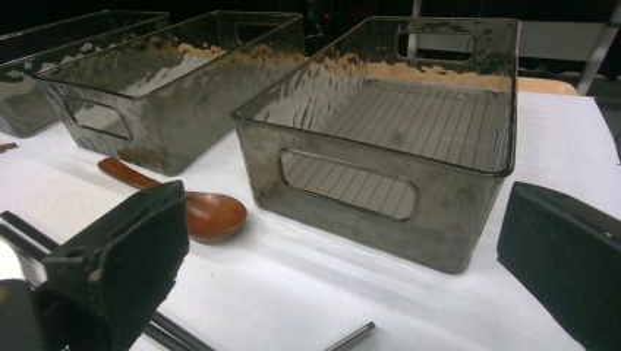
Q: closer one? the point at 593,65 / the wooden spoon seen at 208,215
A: The wooden spoon seen at 208,215, by the look of it.
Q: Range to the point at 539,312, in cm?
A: It's about 16.2 centimeters away.
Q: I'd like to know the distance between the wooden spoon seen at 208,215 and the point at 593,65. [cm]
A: Roughly 169.6 centimeters in a straight line.
